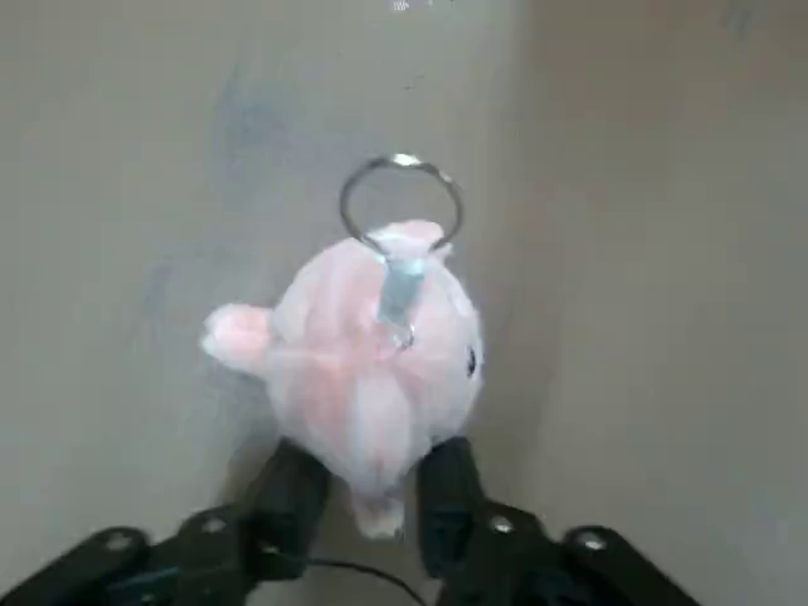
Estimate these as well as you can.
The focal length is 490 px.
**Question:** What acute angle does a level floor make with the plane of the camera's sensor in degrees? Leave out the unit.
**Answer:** 11

